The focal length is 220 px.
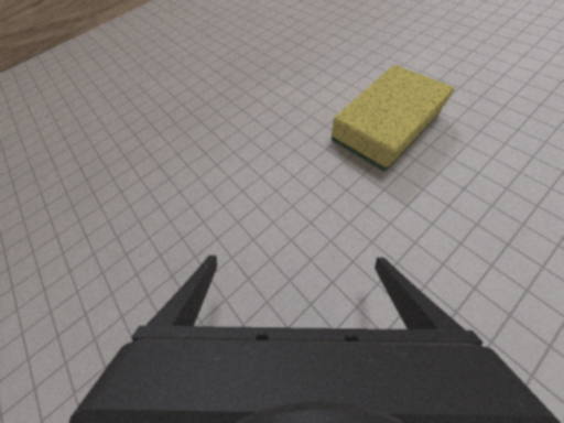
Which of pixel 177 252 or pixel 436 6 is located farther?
pixel 436 6

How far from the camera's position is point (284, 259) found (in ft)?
0.636

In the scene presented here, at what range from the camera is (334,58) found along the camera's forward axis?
1.036 ft

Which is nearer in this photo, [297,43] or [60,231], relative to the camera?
[60,231]

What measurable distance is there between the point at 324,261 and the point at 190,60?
387 mm

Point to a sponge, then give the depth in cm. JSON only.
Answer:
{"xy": [389, 116], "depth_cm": 21.3}

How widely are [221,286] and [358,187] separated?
160mm

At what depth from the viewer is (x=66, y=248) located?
0.224m

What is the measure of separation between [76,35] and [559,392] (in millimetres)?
817

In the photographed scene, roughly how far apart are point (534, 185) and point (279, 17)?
0.443 meters

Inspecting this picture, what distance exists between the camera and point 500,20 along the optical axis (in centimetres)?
31.3

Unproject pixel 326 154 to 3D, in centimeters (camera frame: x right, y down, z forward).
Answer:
(4.9, -6.3, 24.0)

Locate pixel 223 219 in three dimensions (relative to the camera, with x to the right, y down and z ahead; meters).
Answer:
(-0.059, 0.008, 0.219)

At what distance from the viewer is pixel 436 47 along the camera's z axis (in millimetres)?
301

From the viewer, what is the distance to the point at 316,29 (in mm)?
356

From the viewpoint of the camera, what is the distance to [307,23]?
367mm

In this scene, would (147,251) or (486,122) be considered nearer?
(147,251)

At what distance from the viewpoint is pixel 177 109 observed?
11.95 inches
